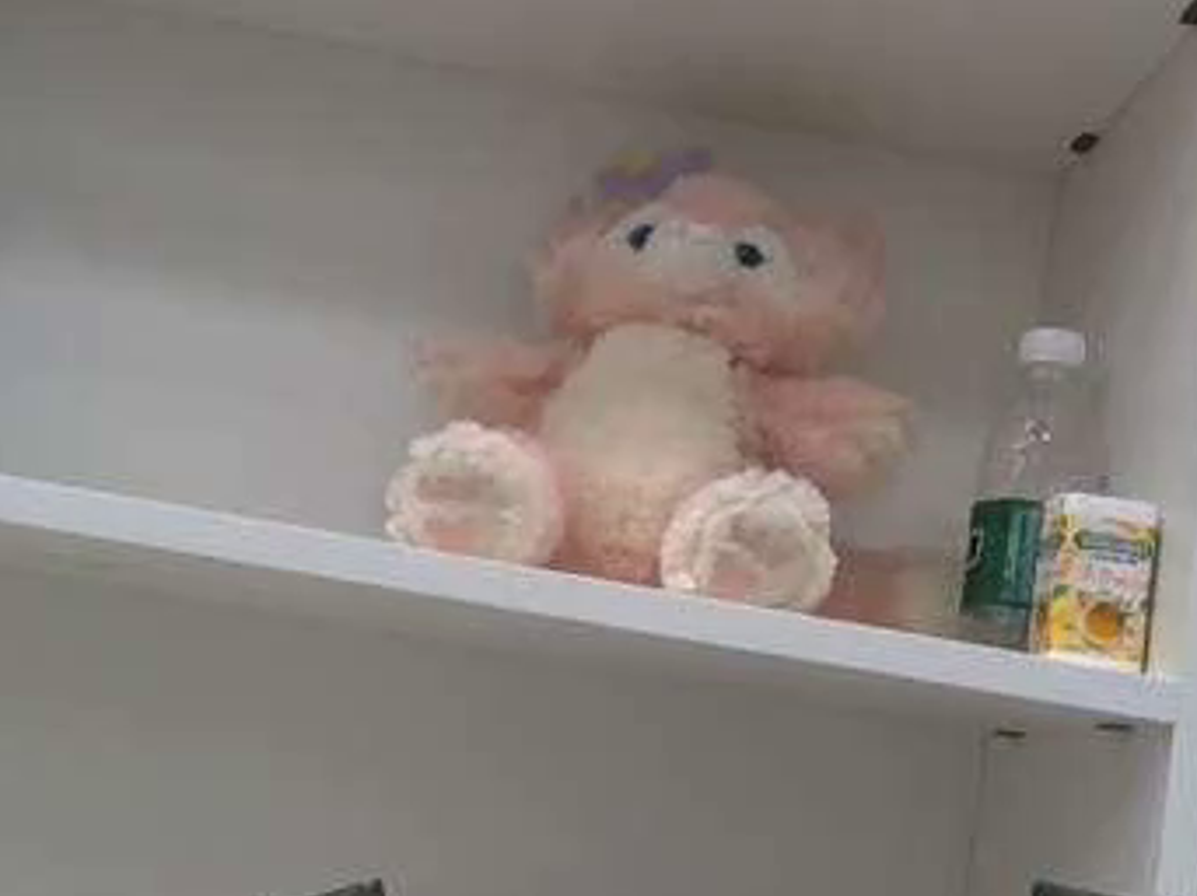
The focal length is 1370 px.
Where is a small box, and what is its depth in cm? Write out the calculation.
Location: (1100, 540)
Edge pixels: (1036, 575), (1154, 587)
Span in pixels = sqrt((1154 - 1036)^2 + (587 - 575)^2) = 119 px
True span ≈ 4.9 cm
Depth = focal length * true span / span in pixels = 1370 * 4.9 / 119 = 56.4 cm
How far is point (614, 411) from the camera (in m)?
0.650
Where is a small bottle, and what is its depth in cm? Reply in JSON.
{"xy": [1048, 446], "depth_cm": 65.9}
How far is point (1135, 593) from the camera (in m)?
0.582
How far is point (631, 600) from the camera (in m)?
0.531
